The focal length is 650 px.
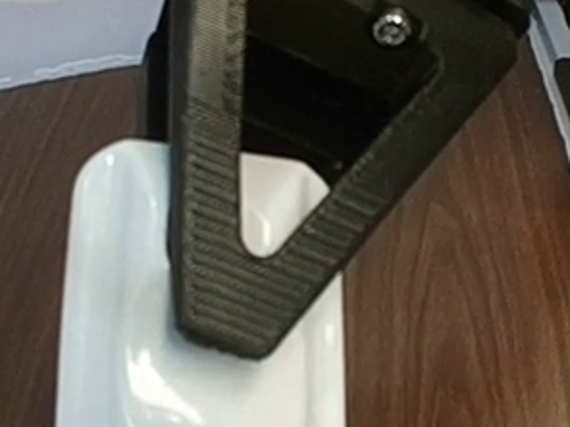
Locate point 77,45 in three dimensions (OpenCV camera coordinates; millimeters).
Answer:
(-205, -173, 616)

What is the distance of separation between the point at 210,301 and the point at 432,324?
26.0cm

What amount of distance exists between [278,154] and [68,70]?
0.53 m

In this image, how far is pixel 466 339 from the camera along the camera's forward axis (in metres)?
0.32

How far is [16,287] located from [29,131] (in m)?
0.18

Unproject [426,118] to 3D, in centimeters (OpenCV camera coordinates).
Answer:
(2.4, -1.6, 10.8)

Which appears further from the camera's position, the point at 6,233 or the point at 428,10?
the point at 6,233

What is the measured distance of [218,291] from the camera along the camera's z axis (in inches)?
3.65

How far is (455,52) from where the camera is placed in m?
0.11

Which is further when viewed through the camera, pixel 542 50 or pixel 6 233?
pixel 542 50

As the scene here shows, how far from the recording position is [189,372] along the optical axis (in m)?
0.09

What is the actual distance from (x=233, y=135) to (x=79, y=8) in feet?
1.82

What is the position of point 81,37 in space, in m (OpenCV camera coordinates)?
(-0.198, -0.178, 0.608)

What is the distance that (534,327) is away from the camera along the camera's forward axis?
1.048 feet

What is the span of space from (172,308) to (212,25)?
0.04 metres

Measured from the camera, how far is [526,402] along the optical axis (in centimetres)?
29.1

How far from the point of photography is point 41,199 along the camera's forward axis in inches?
18.23

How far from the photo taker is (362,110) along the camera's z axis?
0.13 m

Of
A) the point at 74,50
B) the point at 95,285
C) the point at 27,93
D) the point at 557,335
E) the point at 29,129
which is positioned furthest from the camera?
the point at 74,50

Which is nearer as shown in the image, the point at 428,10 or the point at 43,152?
the point at 428,10

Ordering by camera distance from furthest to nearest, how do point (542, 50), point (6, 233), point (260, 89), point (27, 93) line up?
point (27, 93) > point (542, 50) > point (6, 233) > point (260, 89)

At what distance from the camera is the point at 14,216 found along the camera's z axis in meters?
0.46

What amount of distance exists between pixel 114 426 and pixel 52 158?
0.45m
